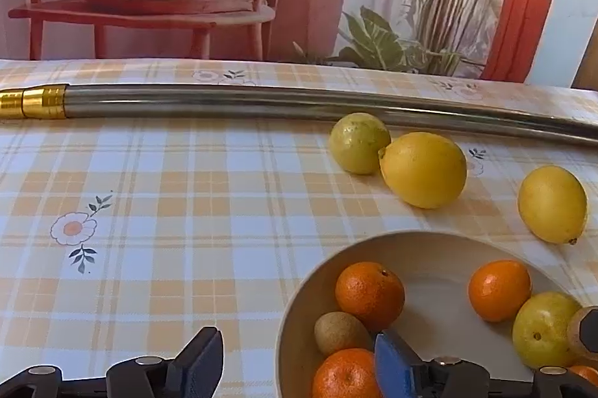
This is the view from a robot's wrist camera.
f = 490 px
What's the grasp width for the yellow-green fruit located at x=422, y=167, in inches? 2.4in.
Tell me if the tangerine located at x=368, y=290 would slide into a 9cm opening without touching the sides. Yep.
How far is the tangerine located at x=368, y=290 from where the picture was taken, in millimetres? 245mm.
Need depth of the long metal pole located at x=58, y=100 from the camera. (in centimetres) 36.8cm.
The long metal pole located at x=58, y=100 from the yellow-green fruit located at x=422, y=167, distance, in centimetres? 29.9cm.
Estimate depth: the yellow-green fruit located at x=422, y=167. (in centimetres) 32.3cm.
